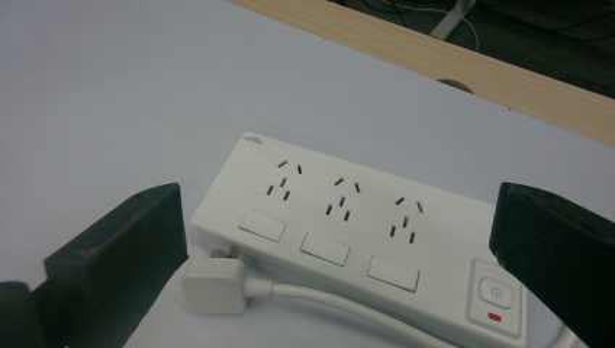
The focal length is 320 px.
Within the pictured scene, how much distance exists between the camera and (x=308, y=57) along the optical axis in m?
0.34

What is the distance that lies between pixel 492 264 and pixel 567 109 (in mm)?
240

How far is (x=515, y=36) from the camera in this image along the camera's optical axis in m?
1.61

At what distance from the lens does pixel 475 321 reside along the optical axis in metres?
0.17

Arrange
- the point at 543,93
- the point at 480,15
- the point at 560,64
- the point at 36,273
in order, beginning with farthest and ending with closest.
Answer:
the point at 480,15, the point at 560,64, the point at 543,93, the point at 36,273

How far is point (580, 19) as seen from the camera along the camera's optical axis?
5.503 ft

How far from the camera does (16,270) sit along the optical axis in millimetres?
223

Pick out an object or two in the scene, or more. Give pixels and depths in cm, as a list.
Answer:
- power strip [356, 239]: 20.3 cm
- plug [216, 284]: 18.4 cm
- main switch [498, 300]: 17.9 cm

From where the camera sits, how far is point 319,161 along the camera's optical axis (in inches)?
9.34

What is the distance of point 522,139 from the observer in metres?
0.27

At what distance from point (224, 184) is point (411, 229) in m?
0.13

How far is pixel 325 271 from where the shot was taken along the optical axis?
193mm

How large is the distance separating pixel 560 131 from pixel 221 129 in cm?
30.4

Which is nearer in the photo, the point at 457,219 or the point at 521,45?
the point at 457,219

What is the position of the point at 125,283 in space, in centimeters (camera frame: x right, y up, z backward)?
(-3.8, -2.3, -6.6)

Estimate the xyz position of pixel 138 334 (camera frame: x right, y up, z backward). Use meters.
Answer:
(-0.107, -0.102, -0.199)

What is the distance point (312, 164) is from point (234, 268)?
0.09 m

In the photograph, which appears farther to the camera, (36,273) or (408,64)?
(408,64)
